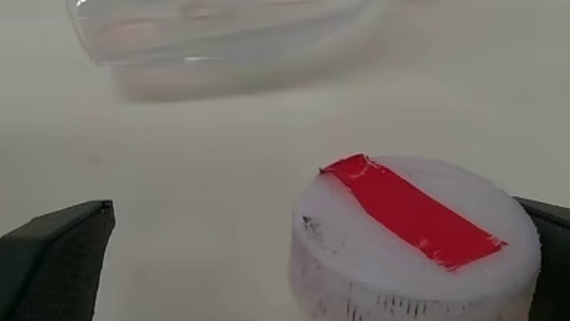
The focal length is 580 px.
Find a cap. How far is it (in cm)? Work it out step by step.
Position in the image: (412, 255)
Endpoints: (291, 245), (533, 286)
Apparent span = √((533 − 291)² + (286 − 245)²) = 245 px
Actual span ≈ 3.5 cm
Distance = focal length × actual span / apparent span = 580 × 3.5 / 245 = 8.3 cm
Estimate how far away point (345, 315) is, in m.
0.085
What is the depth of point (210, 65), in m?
0.188
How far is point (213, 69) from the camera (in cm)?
18.7
